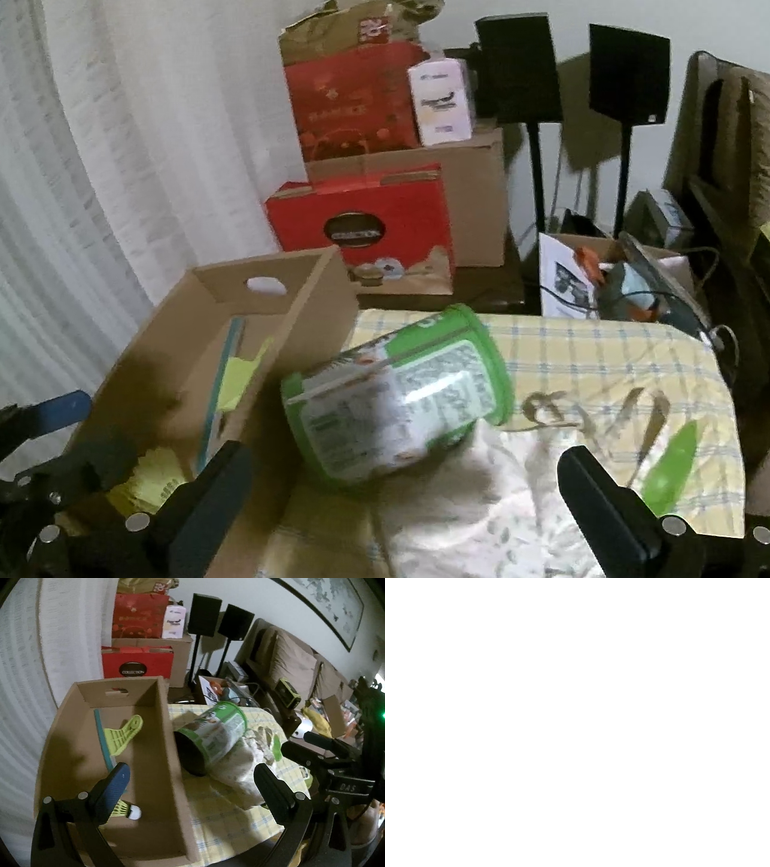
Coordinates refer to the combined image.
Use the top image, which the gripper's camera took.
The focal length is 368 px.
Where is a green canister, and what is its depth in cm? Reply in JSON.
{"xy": [397, 395], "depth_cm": 22.9}
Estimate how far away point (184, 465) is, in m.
0.312
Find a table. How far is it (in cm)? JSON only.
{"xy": [595, 347], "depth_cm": 33.6}
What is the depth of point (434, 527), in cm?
21.1
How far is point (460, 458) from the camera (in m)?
0.230
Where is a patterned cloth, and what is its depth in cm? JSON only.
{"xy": [492, 534], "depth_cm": 20.7}
